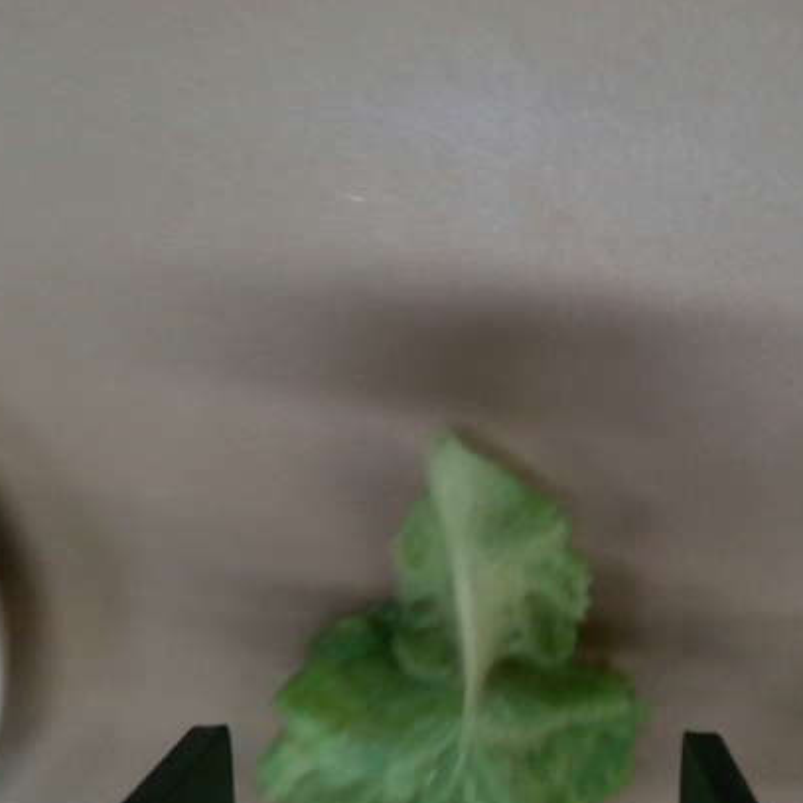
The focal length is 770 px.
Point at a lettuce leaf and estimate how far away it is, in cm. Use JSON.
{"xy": [444, 754], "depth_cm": 23.7}
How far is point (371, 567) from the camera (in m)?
0.240
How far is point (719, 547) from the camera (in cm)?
23.4
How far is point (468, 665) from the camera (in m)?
0.227
